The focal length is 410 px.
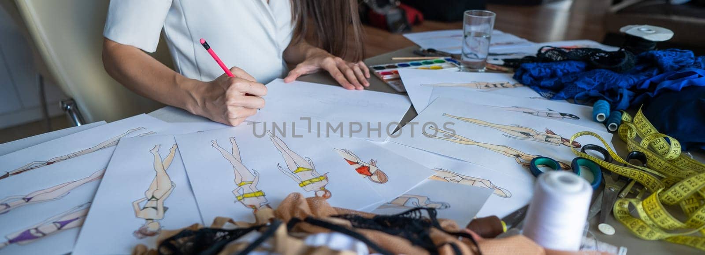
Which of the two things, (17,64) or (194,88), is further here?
(17,64)

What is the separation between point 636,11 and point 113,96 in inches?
117

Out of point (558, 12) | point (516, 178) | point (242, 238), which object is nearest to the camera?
point (242, 238)

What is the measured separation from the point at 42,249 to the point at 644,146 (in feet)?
2.90

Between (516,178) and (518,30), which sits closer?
(516,178)

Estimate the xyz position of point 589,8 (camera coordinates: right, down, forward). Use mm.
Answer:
(2698, -1363, 4652)

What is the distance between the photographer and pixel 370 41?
137 inches

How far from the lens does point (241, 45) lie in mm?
1040

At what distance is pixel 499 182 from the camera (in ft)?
2.01

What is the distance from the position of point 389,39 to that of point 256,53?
260 cm

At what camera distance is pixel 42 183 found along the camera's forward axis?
0.60m

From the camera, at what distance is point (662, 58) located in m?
0.86

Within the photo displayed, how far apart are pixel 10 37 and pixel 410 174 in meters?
2.22

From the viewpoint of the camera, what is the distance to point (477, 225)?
49 centimetres

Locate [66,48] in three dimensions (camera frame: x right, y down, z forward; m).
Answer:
(-0.72, -0.20, 1.03)

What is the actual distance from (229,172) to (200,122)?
0.22 metres

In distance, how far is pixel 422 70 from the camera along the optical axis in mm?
1062

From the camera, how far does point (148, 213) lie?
21.1 inches

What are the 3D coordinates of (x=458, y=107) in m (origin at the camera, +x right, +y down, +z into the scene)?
(0.22, -0.04, 0.86)

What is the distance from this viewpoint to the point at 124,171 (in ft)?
2.06

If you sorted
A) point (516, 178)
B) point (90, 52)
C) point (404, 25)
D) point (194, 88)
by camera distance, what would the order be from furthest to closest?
point (404, 25) → point (90, 52) → point (194, 88) → point (516, 178)

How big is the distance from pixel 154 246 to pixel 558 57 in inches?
37.8

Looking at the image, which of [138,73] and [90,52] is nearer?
[138,73]
